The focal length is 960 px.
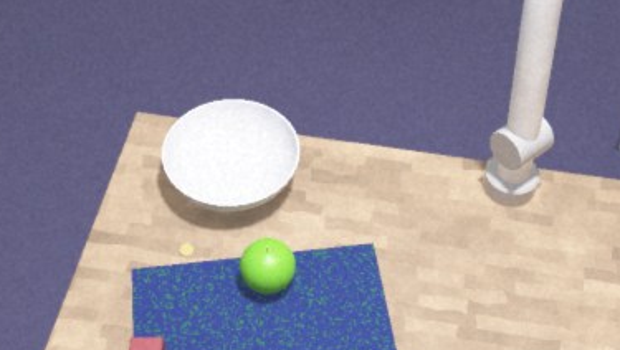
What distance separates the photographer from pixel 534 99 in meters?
1.24

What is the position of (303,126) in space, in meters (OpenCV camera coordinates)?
(-0.018, -0.135, 2.638)

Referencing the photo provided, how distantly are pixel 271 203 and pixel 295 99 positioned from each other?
1.35 m

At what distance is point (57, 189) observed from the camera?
2491 millimetres

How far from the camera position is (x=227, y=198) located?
137.4cm

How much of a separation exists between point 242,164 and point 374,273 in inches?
10.35

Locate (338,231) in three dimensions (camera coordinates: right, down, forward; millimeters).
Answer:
(40, 80, 1348)

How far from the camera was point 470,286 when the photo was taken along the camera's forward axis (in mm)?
1297

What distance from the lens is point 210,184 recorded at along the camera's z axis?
1.39m

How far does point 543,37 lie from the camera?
3.802ft

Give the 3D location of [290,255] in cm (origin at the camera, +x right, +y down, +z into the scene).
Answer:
(-2.6, 10.5, 125.6)

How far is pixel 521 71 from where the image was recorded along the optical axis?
1.21 metres

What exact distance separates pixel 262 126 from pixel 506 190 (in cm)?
36.9

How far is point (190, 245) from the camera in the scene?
1.33 m

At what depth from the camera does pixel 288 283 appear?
49.61 inches
